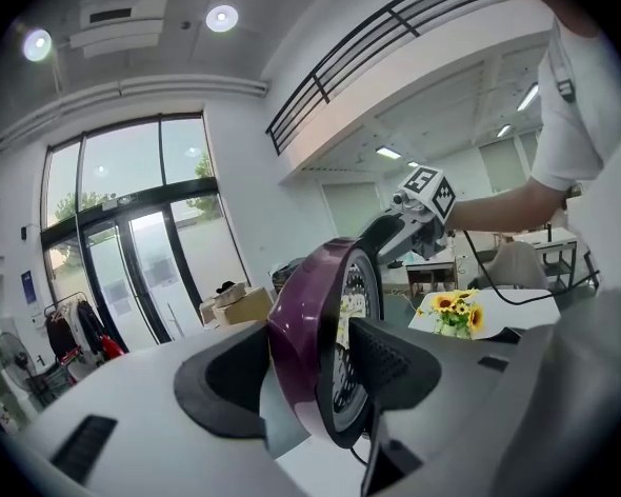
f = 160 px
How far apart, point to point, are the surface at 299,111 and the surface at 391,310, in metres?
Roughly 3.52 metres in a straight line.
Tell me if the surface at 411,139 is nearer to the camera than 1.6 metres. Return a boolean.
False
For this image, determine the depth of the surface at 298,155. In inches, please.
About 98 inches.
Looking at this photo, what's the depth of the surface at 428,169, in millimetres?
The camera is 223 millimetres from the surface at 428,169.
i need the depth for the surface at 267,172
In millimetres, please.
I'd estimate 3034 millimetres.
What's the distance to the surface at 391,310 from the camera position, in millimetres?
The surface at 391,310 sits about 1865 millimetres away.
